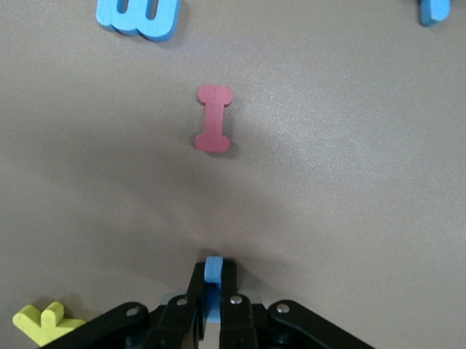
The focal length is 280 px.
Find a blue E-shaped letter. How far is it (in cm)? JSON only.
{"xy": [133, 21], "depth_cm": 13.1}
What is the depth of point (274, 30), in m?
0.14
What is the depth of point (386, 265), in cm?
15.3
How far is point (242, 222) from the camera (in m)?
0.15
